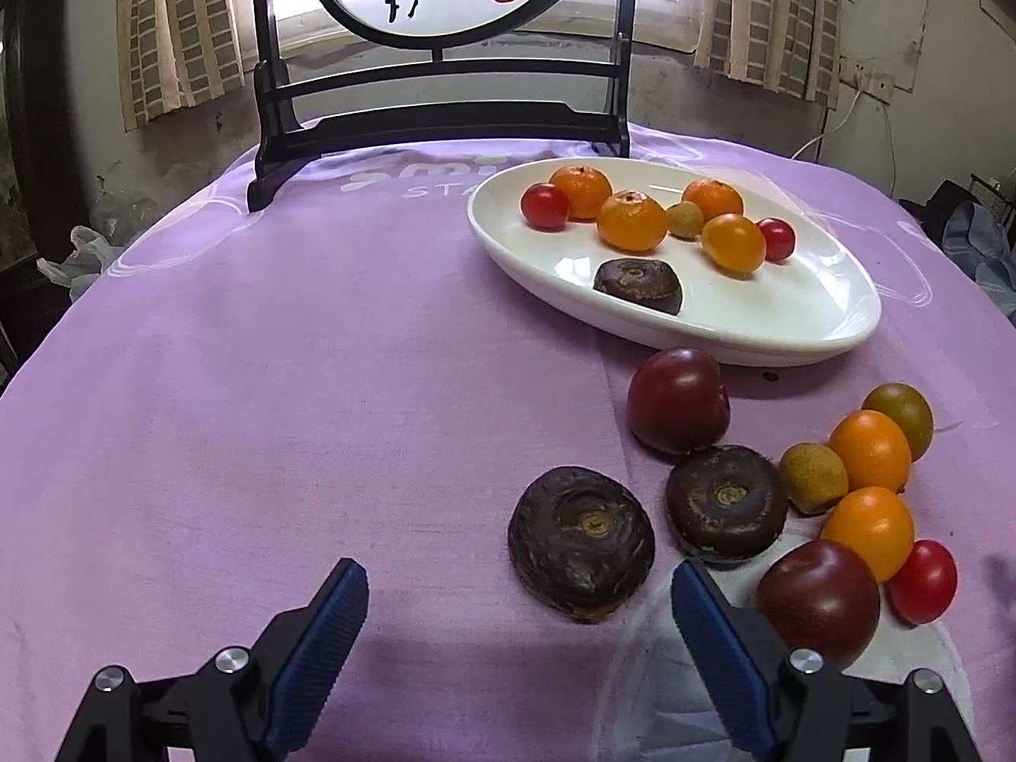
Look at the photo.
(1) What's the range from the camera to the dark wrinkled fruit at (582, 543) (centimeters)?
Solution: I'd say 12.6cm.
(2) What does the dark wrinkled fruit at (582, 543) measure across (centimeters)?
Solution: I'd estimate 4.3cm.
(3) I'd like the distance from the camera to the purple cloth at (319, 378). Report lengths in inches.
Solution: The depth is 7.6in.
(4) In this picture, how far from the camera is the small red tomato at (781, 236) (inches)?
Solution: It's about 10.2in away.
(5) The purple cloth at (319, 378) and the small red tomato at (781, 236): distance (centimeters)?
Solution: 29.5cm
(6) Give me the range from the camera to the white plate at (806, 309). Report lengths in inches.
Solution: 9.3in.
